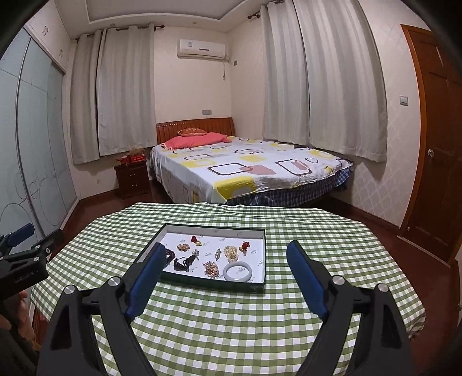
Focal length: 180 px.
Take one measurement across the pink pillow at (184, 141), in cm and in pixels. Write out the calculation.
Actual size ≈ 92.7 cm
Edges: (161, 144), (227, 136)
Apparent size = sqrt((227 - 161)^2 + (144 - 136)^2) = 66 px
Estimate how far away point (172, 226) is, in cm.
56.2
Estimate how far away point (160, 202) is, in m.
1.999
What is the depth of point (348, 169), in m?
1.307
